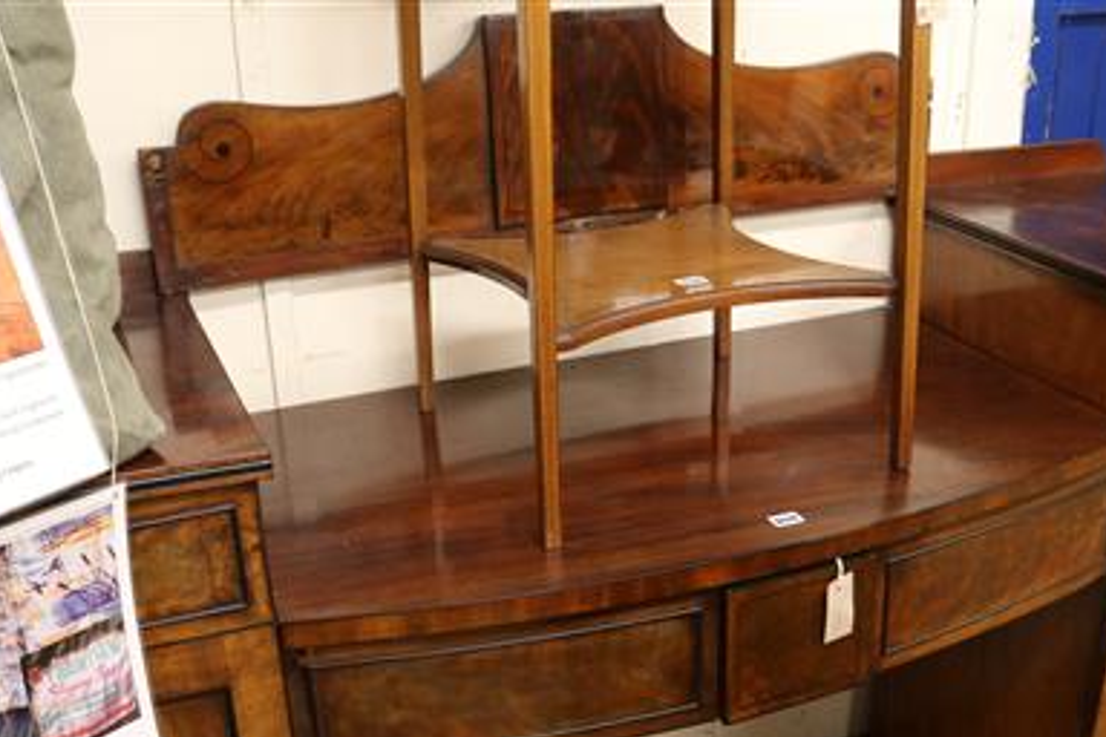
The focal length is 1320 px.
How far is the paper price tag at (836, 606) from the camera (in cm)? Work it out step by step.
Opposite edges: (840, 558), (835, 642)
Physical size ≈ 8.2 cm
Size in the image = √((840 - 835)² + (642 - 558)²) = 84 px
Distance = focal length · physical size / size in the image = 1320 · 8.2 / 84 = 128.9 cm
